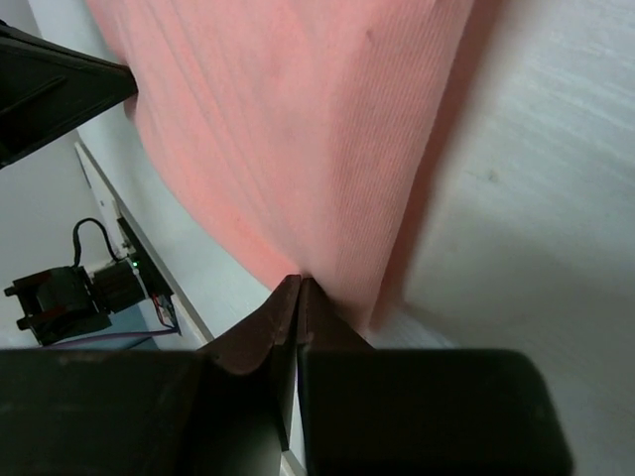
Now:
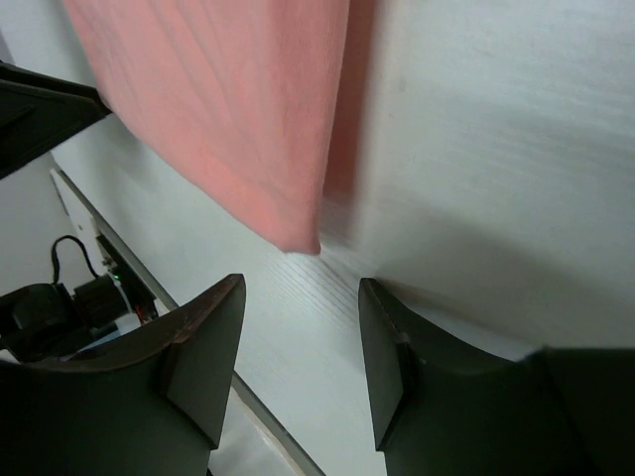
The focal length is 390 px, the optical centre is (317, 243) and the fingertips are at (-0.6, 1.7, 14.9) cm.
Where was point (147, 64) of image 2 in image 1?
[178, 123]
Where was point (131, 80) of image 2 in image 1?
[160, 128]
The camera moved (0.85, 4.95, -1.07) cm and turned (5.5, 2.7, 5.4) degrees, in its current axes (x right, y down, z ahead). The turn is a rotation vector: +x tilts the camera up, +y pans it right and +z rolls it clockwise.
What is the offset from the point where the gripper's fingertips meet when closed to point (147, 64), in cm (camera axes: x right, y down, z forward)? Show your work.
In image 1: (178, 123)
Lens distortion: small
Corrected for the turn = (178, 123) rotated by (-5.5, -2.7, -5.4) degrees = (151, 175)
Shift in y = 175 − 64 = 111 px
Pixels from centre = 175 − 243 = -68 px
Depth = (focal length × move down − pixels from centre × move ahead) ÷ shift = (390 × 4.95 − (-68) × (-1.07)) ÷ 111 = (1930.5 − 72.76) ÷ 111 = 1857.74 ÷ 111 = 16.7 cm
Right of the camera = (x − centre x) × depth ÷ focal length = (147 − 317) × 16.7 ÷ 390 = -7.3 cm
Down from the camera = (y − centre y) × depth ÷ focal length = (64 − 243) × 16.7 ÷ 390 = -7.7 cm
Offset = (right, down, depth) − fingertips = (-7.3, -7.7, 16.7) − (-0.6, 1.7, 14.9) = (-6.7, -9.4, 1.8) cm
Between the fingers? no
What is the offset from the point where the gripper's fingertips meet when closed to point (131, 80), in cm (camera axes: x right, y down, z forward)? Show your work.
In image 1: (160, 128)
Lens distortion: small
Corrected for the turn = (160, 128) rotated by (-5.5, -2.7, -5.4) degrees = (133, 182)
Shift in y = 182 − 80 = 102 px
Pixels from centre = 182 − 243 = -61 px
Depth = (focal length × move down − pixels from centre × move ahead) ÷ shift = (390 × 4.95 − (-61) × (-1.07)) ÷ 102 = (1930.5 − 65.27) ÷ 102 = 1865.23 ÷ 102 = 18.3 cm
Right of the camera ≈ -8.8 cm
Down from the camera ≈ -7.7 cm
Offset = (right, down, depth) − fingertips = (-8.8, -7.7, 18.3) − (-0.6, 1.7, 14.9) = (-8.2, -9.4, 3.4) cm
Between the fingers? no
